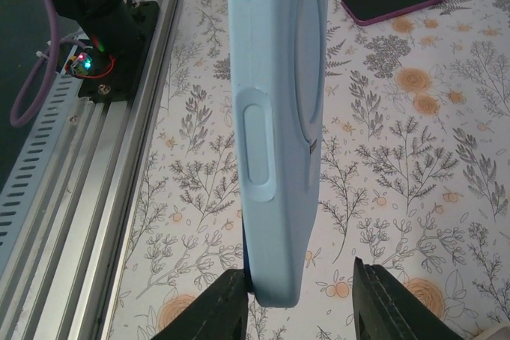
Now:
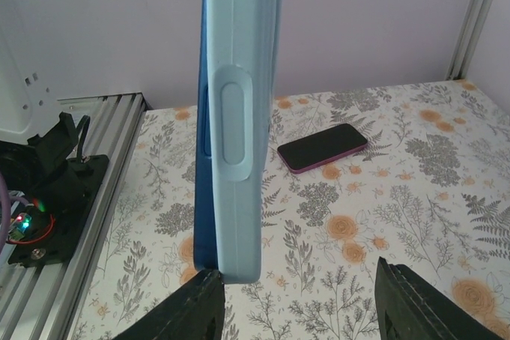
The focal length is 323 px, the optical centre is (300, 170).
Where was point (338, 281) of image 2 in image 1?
[408, 130]
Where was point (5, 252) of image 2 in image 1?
[74, 85]
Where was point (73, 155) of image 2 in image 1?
out of view
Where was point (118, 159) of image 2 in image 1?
[168, 8]
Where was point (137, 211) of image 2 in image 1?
[194, 58]
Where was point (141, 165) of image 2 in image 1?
[193, 14]
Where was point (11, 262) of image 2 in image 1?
[81, 95]
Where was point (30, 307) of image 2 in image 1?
[104, 136]
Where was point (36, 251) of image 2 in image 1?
[102, 86]
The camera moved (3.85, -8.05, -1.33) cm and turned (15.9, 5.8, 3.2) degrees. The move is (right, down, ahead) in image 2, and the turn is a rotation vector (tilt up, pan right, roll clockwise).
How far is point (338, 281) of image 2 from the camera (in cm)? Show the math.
Same point in image 1: (408, 130)
Lens distortion: small
With the camera's turn undone = (408, 130) rotated by (-15.9, -5.8, -3.2) degrees = (373, 215)
Shift in y = 215 - 281 = -66 px
Pixels from centre = 215 - 170 = 45 px
Depth = (focal length × move down - pixels from centre × move ahead) / shift = (323 × (-8.05) - 45 × (-1.33)) / (-66) = (-2600.15 - (-59.85)) / (-66) = -2540.3 / (-66) = 38.5 cm
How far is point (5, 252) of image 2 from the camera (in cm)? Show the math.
Same point in image 1: (74, 85)
Lens distortion: small
With the camera's turn undone = (74, 85) rotated by (-15.9, -5.8, -3.2) degrees = (27, 188)
Shift in y = 188 - 252 = -64 px
Pixels from centre = 188 - 170 = 18 px
Depth = (focal length × move down - pixels from centre × move ahead) / shift = (323 × (-8.05) - 18 × (-1.33)) / (-64) = (-2600.15 - (-23.94)) / (-64) = -2576.21 / (-64) = 40.3 cm
